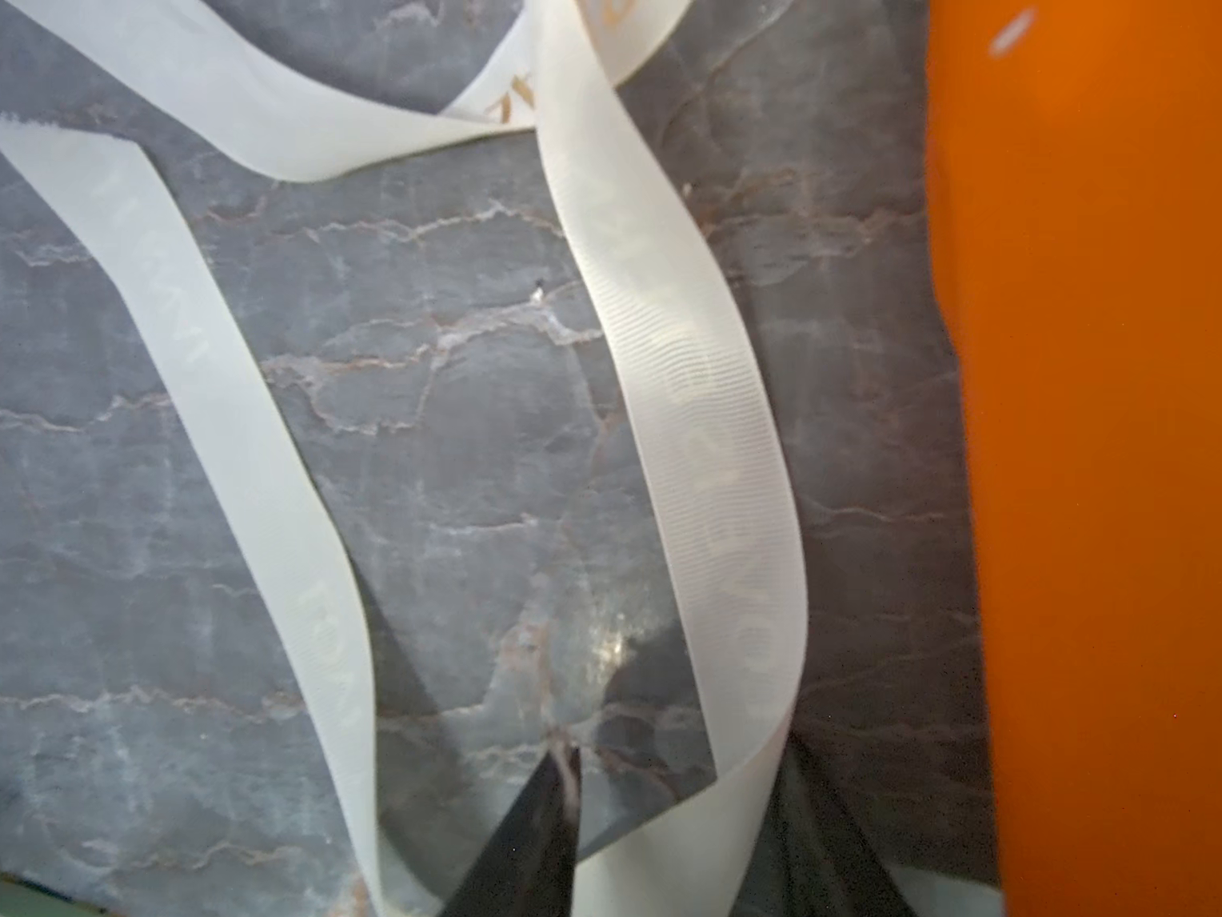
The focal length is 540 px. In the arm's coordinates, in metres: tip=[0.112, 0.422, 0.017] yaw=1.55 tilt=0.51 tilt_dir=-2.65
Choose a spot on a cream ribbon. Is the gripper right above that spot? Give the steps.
Cream ribbon: at (654, 894)
Going straight down, the gripper lands at: (681, 747)
Offset right in the image ≈ -0.004 m
Offset up in the image ≈ -0.026 m
Image right, in the arm's axes = (cos(yaw), sin(yaw)) = (cos(1.55), sin(1.55)) = (0.021, 1.000)
Image up, in the arm's axes = (-sin(yaw), cos(yaw)) = (-1.000, 0.021)
Move = offset right × image right + offset up × image up = -0.004 × (0.021, 1.000) + (-0.026) × (-1.000, 0.021) = (0.026, -0.005) m
Goal = tip + move = (0.112, 0.422) + (0.026, -0.005) = (0.138, 0.417) m
Length of the move = √(0.026² + (-0.005)²) = 0.026 m
Lined up (within 0.02 m)? 0.026 ≥ 0.02, so no
